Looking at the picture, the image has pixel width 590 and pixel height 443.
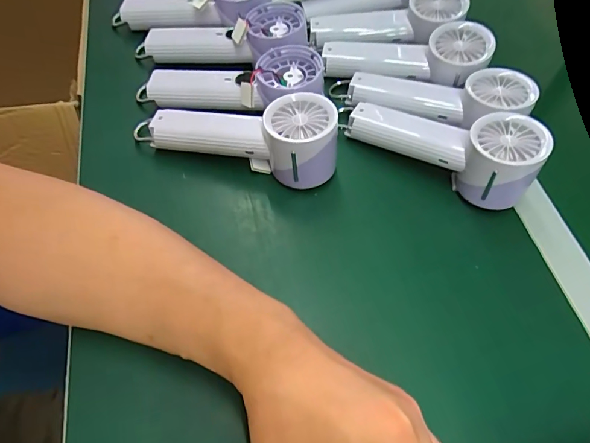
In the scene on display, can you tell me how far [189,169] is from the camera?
1.226 feet

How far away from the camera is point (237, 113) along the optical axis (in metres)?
0.368

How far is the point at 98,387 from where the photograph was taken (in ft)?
0.893

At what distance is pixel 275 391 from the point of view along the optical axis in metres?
0.201

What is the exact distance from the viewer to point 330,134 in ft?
1.049

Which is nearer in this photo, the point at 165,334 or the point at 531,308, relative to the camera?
the point at 165,334

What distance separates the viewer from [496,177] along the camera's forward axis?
32.4cm

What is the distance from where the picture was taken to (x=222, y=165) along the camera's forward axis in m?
0.368

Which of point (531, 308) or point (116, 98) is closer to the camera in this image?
point (531, 308)

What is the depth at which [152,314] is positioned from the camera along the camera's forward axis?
241 mm

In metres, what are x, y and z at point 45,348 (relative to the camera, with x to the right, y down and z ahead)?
(-0.660, 0.336, 1.040)

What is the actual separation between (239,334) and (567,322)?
28.1 centimetres

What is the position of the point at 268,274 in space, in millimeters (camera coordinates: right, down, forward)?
(-23, 46, 344)

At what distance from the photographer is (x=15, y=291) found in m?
0.248

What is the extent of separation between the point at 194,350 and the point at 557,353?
291 mm

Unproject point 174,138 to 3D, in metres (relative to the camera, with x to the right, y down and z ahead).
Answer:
(-0.111, -0.076, 0.362)

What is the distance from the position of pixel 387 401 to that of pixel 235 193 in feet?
0.759

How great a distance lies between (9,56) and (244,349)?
84.7 centimetres

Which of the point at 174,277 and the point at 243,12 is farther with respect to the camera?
the point at 243,12

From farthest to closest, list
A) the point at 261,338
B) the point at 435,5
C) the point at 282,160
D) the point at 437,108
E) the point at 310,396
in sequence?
1. the point at 435,5
2. the point at 437,108
3. the point at 282,160
4. the point at 261,338
5. the point at 310,396

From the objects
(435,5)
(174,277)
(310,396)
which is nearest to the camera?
(310,396)

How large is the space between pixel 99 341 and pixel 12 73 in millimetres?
750

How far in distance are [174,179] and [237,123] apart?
0.274ft
